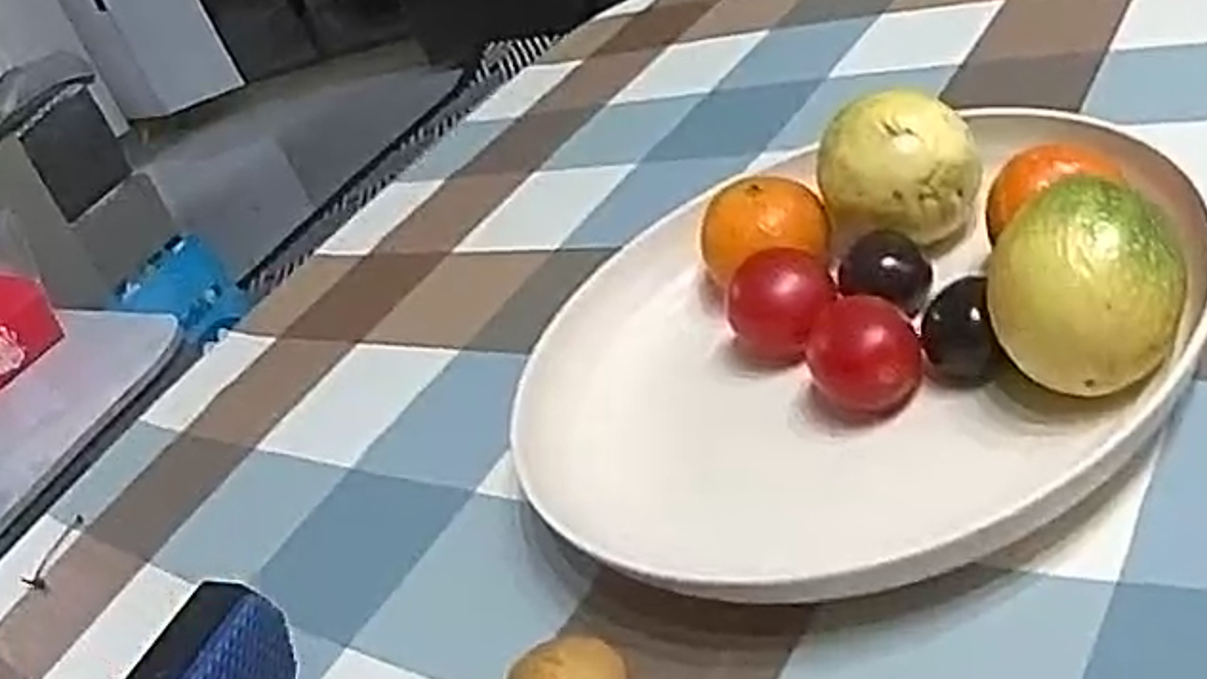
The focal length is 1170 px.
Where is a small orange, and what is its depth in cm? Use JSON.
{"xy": [765, 214], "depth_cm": 37.7}
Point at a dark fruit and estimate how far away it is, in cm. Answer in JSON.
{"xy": [881, 266], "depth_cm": 34.7}
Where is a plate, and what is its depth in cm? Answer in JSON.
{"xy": [700, 472], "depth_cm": 32.6}
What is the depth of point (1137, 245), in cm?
27.0
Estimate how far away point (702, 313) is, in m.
0.39
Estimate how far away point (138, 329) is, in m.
0.91
